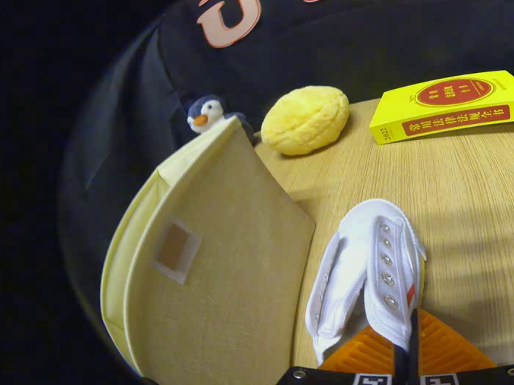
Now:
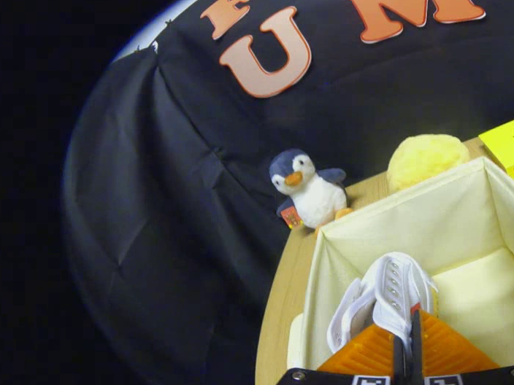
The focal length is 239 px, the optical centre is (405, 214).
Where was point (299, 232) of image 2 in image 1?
hidden
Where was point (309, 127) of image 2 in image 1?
[252, 74]
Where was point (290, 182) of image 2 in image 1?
[197, 123]
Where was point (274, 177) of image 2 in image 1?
[189, 118]
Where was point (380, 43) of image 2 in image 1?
[320, 1]
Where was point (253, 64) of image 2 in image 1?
[218, 22]
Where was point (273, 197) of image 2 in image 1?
hidden
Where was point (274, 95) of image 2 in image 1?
[226, 46]
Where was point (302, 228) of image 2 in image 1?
hidden
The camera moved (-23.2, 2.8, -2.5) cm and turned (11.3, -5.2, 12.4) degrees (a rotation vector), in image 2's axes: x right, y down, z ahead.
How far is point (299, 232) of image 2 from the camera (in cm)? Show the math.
In image 1: hidden, so can't triangulate
Estimated depth: about 60.4 cm
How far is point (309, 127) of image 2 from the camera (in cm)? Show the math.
In image 1: (252, 74)
Lens distortion: too large to triangulate
Estimated depth: about 66.3 cm
